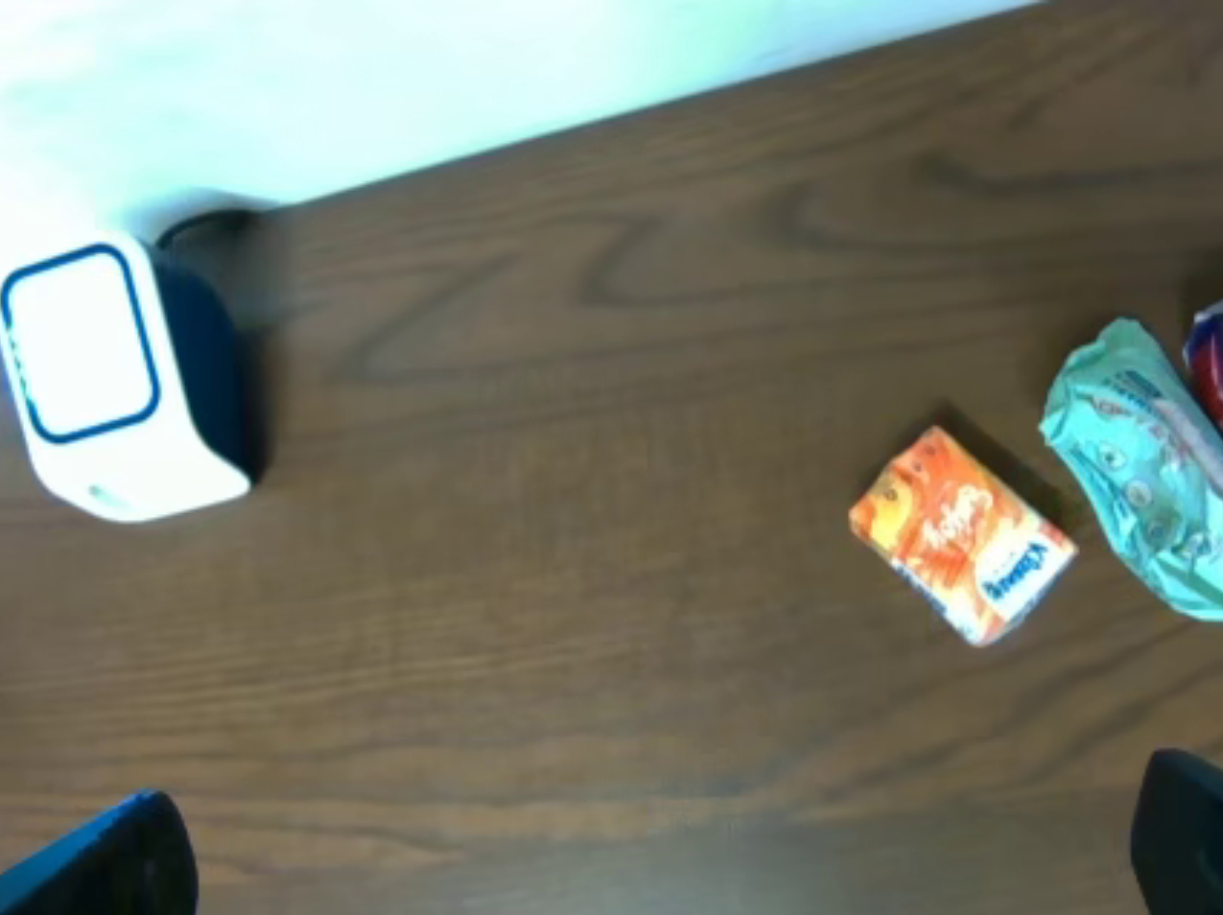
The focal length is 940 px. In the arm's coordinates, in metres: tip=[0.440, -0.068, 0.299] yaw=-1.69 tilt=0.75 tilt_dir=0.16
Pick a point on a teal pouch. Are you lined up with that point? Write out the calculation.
Teal pouch: pixel (1181, 507)
Going straight down, the gripper lands at: (821, 807)
Gap right in the image ≈ 0.136 m
Gap up in the image ≈ 0.107 m
Image right, in the arm's axes = (cos(yaw), sin(yaw)) = (cos(-1.69), sin(-1.69)) = (-0.119, -0.993)
Image up, in the arm's axes = (-sin(yaw), cos(yaw)) = (0.993, -0.119)
Move = gap right × image right + gap up × image up = 0.136 × (-0.119, -0.993) + 0.107 × (0.993, -0.119) = (0.090, -0.148) m
Goal = tip + move = (0.440, -0.068) + (0.090, -0.148) = (0.530, -0.216) m
Distance to move = √(0.090² + (-0.148)²) = 0.173 m
Lined up (within 0.02 m)? 0.173 ≥ 0.02, so no
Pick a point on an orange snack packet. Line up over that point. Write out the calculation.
Orange snack packet: pixel (951, 527)
Going straight down, the gripper lands at: (821, 807)
Gap right in the image ≈ 0.056 m
Gap up in the image ≈ 0.105 m
Image right, in the arm's axes = (cos(yaw), sin(yaw)) = (cos(-1.69), sin(-1.69)) = (-0.119, -0.993)
Image up, in the arm's axes = (-sin(yaw), cos(yaw)) = (0.993, -0.119)
Move = gap right × image right + gap up × image up = 0.056 × (-0.119, -0.993) + 0.105 × (0.993, -0.119) = (0.098, -0.068) m
Goal = tip + move = (0.440, -0.068) + (0.098, -0.068) = (0.538, -0.136) m
Distance to move = √(0.098² + (-0.068)²) = 0.119 m
Already lined up (within 0.02 m)? 0.119 ≥ 0.02, so no
